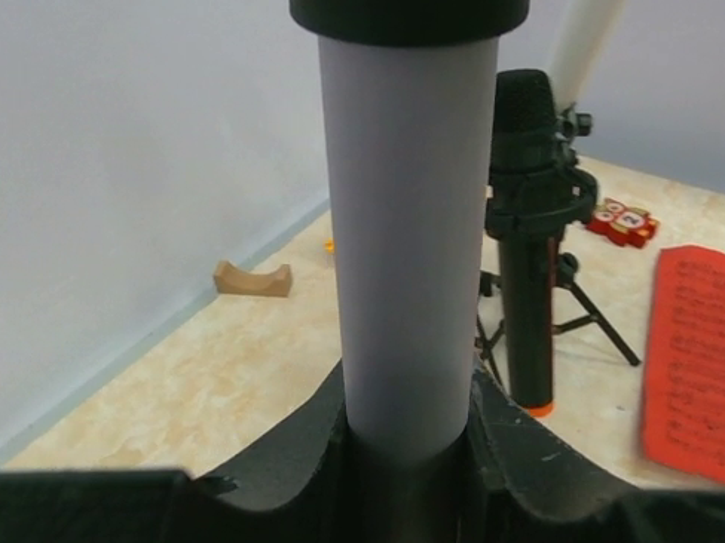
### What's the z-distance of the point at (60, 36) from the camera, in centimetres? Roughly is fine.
51 centimetres

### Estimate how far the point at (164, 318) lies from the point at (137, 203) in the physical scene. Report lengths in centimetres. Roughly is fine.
12 centimetres

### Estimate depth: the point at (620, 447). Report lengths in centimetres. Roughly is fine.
50 centimetres

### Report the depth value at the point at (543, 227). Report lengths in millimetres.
381 millimetres

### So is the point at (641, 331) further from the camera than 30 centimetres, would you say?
yes

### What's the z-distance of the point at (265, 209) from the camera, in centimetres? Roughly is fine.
75 centimetres

